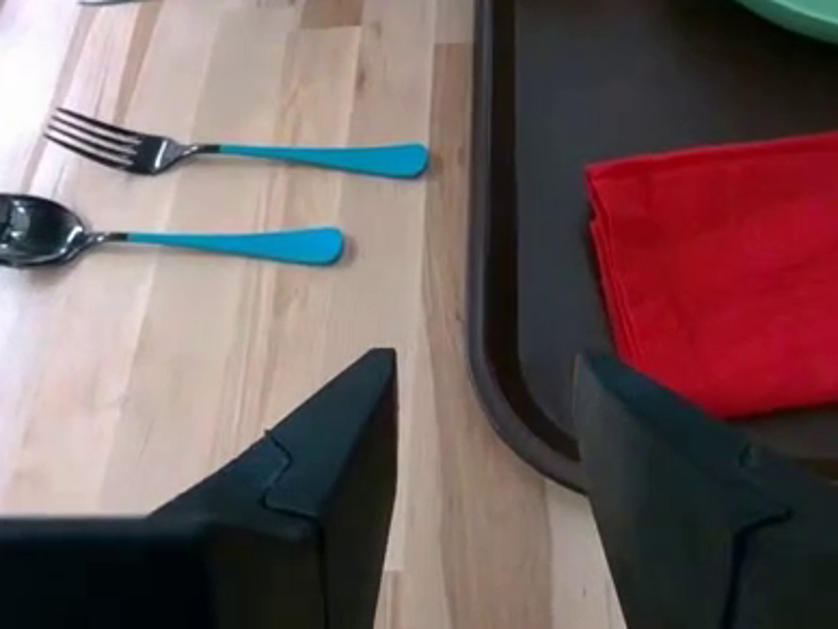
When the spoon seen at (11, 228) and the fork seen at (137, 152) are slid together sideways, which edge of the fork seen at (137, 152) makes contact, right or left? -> left
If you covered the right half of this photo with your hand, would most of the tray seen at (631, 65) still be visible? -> no
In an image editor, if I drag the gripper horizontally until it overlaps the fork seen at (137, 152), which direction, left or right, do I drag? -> left
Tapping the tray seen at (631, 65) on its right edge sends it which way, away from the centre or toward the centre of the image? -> toward the centre
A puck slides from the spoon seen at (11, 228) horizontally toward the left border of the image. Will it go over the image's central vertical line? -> no
